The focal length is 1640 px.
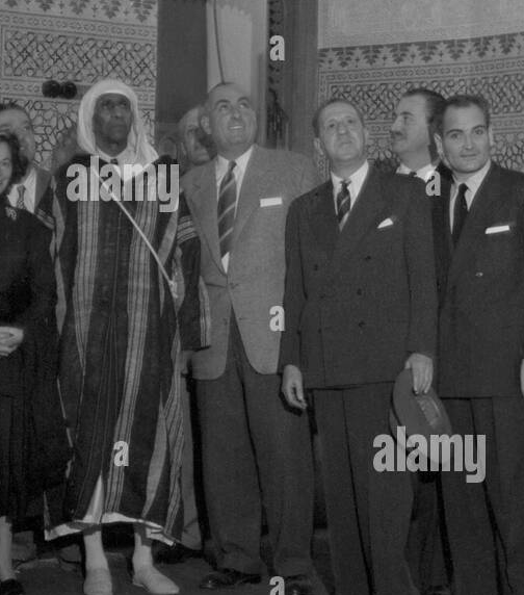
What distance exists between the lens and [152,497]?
5170mm

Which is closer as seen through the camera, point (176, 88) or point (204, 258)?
point (204, 258)

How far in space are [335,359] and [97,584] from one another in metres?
1.03

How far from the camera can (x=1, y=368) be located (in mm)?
4975

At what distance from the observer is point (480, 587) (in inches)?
191

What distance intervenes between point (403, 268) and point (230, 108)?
92cm

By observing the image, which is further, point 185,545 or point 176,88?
point 176,88

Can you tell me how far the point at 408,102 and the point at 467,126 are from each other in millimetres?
385

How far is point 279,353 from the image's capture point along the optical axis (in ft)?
17.3

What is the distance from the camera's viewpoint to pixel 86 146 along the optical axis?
17.0ft

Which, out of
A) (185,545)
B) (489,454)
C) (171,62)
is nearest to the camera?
(489,454)

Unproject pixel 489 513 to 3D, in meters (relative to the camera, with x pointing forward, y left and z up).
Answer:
(4.87, -0.66, -0.63)

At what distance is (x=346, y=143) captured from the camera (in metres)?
4.89

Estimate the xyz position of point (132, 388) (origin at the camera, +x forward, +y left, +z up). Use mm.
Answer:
(5167, 408, -287)

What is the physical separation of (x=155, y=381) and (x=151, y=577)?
617mm

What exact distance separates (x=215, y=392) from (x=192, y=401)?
0.47m

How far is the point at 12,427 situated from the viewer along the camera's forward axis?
16.3ft

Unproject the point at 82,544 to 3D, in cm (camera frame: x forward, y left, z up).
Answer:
(535, 59, -81)

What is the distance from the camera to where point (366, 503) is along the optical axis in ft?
15.7

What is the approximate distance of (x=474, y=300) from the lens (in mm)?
4776

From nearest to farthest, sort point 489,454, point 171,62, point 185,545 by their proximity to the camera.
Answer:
point 489,454 → point 185,545 → point 171,62

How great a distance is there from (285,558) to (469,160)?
54.8 inches

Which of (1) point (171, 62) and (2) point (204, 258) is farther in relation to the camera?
(1) point (171, 62)
